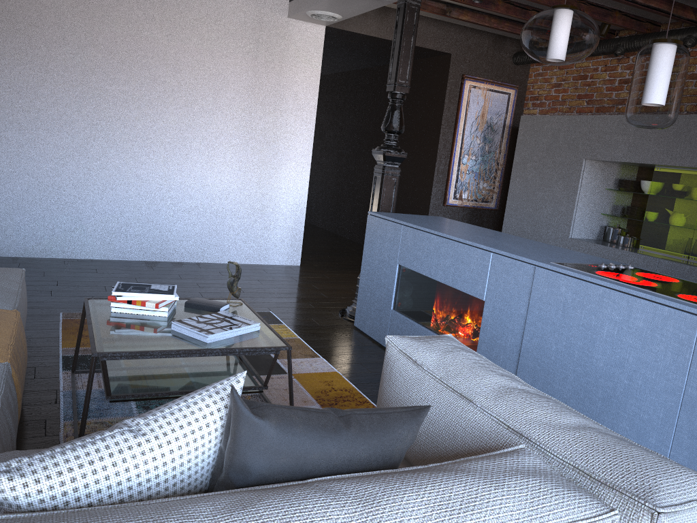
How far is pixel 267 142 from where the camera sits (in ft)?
19.5

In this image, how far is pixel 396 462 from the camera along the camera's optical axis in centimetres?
125

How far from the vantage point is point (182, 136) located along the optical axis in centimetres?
559

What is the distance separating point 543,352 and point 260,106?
4.09 meters

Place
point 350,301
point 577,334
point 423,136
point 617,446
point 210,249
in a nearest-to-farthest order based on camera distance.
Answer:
point 617,446 → point 577,334 → point 350,301 → point 210,249 → point 423,136

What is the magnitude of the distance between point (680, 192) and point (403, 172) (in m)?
3.27

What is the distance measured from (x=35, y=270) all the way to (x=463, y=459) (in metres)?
4.55

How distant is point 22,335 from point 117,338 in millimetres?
513

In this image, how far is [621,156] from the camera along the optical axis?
16.6ft

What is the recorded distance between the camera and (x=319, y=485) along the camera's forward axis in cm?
104

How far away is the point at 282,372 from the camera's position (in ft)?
10.7

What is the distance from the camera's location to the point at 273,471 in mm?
1084

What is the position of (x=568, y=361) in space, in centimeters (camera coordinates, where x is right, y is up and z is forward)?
(92, -40, 252)

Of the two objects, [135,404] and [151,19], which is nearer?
[135,404]

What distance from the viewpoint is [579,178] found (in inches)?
215

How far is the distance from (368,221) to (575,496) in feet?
10.4

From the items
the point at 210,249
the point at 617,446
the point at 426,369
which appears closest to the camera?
the point at 617,446

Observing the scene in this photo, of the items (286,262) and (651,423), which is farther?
(286,262)

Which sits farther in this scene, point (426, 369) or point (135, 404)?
point (135, 404)

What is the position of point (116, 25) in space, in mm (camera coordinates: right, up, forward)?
(-1985, 2053, 5170)

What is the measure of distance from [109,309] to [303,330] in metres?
1.63

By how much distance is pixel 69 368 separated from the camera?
118 inches

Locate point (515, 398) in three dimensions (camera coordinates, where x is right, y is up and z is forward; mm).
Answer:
(424, -336, 1532)
